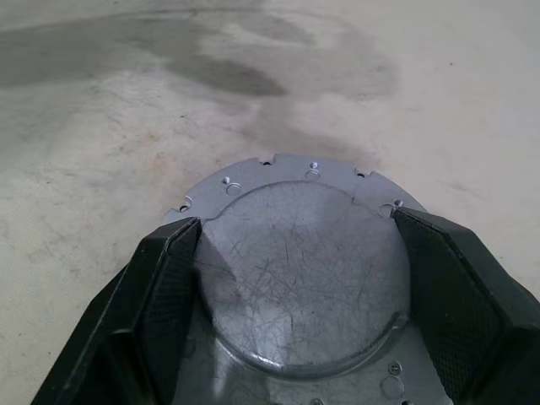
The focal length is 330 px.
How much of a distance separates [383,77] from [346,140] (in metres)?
0.07

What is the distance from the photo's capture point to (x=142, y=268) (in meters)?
0.07

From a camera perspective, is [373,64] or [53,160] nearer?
[53,160]

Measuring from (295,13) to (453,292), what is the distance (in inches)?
9.90

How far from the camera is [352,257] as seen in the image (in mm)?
94

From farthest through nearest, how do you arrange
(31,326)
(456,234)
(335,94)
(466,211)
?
(335,94), (466,211), (31,326), (456,234)

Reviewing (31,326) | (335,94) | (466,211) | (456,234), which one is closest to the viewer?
(456,234)

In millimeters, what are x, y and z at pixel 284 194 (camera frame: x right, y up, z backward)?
(6, 2, -107)

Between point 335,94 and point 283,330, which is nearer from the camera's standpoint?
point 283,330

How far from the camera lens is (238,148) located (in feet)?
0.56

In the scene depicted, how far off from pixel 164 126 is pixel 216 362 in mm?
130

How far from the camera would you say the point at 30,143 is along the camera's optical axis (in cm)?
16.4

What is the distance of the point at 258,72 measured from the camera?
0.679 feet

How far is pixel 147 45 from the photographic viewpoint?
220mm

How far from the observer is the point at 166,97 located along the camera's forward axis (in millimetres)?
190

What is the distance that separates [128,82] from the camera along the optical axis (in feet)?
0.65

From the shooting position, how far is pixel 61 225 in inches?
5.31

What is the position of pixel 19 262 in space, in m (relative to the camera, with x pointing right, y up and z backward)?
(-0.092, -0.023, -0.124)

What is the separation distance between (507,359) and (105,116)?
0.629 ft

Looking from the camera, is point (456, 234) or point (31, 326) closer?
point (456, 234)

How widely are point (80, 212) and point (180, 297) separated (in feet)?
0.28

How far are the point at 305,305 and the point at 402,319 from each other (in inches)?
0.99

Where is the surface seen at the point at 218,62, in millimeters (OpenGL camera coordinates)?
(-30, 89, -211)
